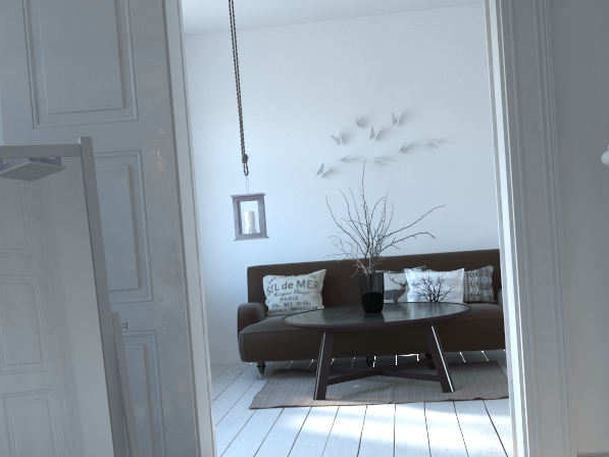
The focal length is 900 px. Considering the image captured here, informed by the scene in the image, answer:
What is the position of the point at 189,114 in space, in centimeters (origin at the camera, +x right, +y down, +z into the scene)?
(-50, -49, 393)

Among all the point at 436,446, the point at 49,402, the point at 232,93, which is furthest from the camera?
the point at 232,93

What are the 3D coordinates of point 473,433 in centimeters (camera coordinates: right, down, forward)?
(88, 106, 470)

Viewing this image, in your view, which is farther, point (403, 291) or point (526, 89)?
point (403, 291)

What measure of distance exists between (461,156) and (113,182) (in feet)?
14.5

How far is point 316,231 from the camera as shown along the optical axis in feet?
25.0

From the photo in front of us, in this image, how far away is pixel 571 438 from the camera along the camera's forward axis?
11.4 feet

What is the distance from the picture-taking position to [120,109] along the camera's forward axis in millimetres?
3575

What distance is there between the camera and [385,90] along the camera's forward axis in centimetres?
754

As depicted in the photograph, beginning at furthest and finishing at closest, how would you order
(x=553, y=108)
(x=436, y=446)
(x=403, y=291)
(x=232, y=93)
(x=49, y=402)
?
(x=232, y=93), (x=403, y=291), (x=436, y=446), (x=553, y=108), (x=49, y=402)

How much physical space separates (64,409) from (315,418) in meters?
2.61

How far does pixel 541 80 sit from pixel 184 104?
145 centimetres

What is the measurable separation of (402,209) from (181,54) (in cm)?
395

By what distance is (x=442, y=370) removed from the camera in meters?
5.83

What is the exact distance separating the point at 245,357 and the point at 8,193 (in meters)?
4.04

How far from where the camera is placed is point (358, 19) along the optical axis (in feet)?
24.8

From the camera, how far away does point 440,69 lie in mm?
7491

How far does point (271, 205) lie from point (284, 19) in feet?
4.98

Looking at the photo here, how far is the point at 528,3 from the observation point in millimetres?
3469

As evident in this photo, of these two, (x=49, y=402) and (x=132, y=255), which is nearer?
(x=49, y=402)

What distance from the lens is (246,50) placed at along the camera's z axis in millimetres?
7653

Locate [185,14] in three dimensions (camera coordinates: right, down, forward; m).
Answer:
(-0.92, -1.63, 6.96)

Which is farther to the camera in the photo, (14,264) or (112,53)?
(112,53)
